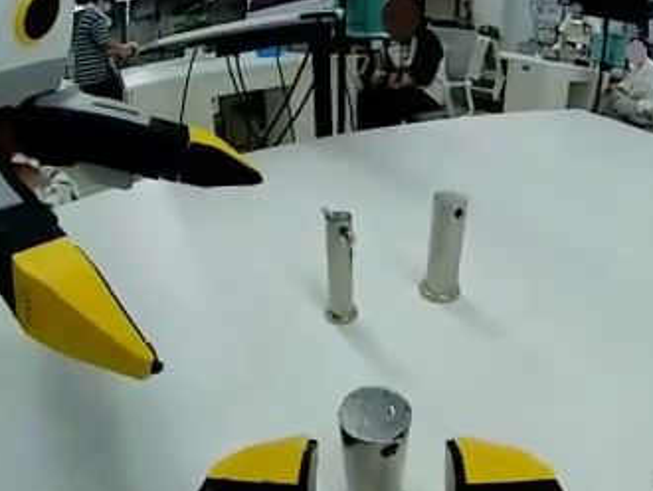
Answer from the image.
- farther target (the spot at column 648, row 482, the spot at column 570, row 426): the spot at column 570, row 426
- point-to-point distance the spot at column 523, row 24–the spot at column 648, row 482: 630.4 cm
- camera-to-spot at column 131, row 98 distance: 162.1 cm
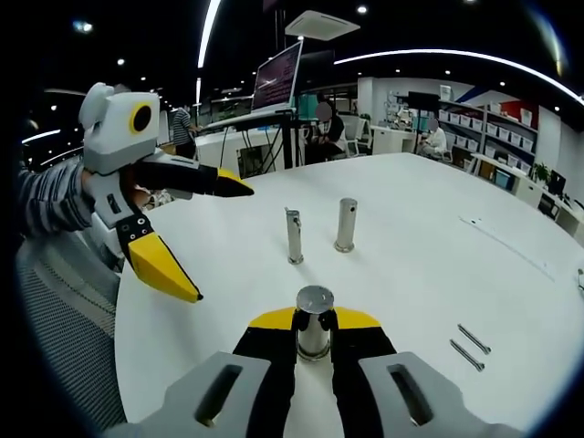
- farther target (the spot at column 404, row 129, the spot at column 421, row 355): the spot at column 404, row 129
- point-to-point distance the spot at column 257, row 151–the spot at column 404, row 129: 320.5 cm
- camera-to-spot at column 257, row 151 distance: 232.5 cm
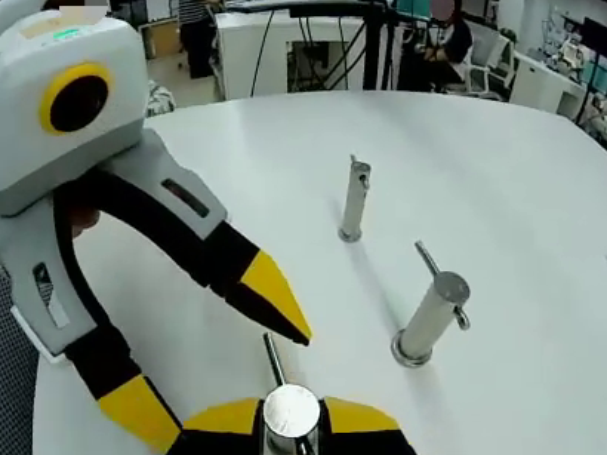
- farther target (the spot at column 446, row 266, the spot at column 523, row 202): the spot at column 523, row 202
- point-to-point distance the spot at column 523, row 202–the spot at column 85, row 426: 44.7 cm
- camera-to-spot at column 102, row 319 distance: 9.1 cm
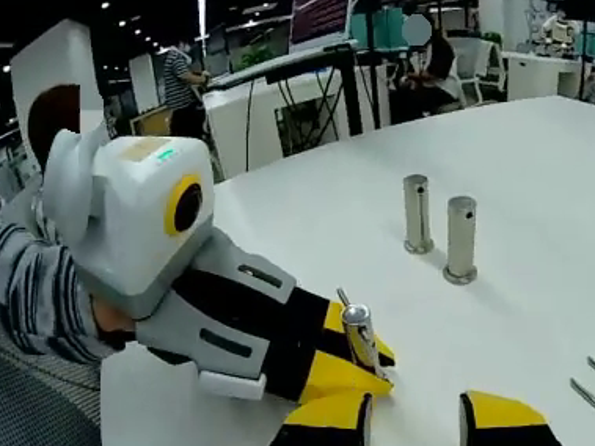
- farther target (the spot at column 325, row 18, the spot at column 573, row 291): the spot at column 325, row 18
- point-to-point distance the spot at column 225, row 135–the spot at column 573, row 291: 193.7 cm
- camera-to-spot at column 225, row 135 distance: 191.4 cm
